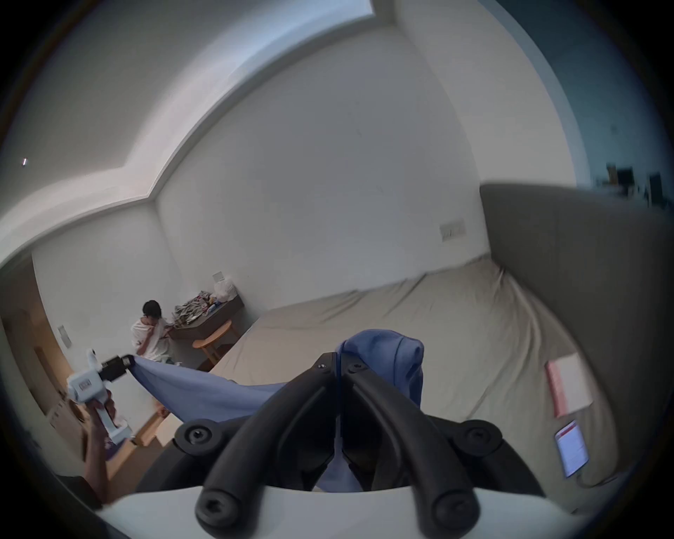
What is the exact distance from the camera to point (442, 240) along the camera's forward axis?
48.46 inches

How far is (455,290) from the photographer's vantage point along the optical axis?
1.074 m

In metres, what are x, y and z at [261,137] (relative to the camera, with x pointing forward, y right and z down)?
(1.284, -0.596, -1.049)

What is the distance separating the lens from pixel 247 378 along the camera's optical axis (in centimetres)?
97.0

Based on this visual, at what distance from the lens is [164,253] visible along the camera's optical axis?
6.511 ft

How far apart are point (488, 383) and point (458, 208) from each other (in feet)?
3.485

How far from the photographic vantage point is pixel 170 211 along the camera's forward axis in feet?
6.148

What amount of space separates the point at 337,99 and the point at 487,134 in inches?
38.66

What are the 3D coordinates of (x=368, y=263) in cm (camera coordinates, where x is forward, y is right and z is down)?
(143.3, 22.7, -5.3)

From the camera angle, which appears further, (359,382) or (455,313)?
(455,313)

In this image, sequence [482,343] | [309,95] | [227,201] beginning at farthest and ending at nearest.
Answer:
1. [227,201]
2. [309,95]
3. [482,343]

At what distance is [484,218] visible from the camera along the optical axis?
1.088 metres

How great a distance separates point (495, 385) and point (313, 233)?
1397 mm

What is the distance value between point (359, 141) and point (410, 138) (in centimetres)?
33.8

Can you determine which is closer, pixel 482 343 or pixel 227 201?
pixel 482 343

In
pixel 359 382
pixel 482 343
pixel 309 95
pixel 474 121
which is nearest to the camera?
pixel 359 382

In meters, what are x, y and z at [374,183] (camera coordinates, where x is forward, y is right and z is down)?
(1.223, 0.246, -0.570)

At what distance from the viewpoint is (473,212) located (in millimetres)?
1100

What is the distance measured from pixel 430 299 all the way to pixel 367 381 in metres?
1.164

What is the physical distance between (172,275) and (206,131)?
181.2 centimetres

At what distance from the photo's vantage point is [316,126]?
3.812ft

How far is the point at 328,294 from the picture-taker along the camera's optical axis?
5.312 feet
